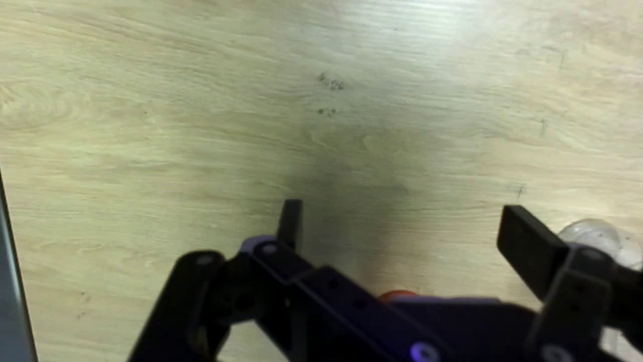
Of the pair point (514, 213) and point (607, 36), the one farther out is point (607, 36).
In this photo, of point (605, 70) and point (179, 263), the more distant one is point (605, 70).
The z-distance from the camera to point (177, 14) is thirteen inches.
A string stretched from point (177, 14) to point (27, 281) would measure fourteen inches.
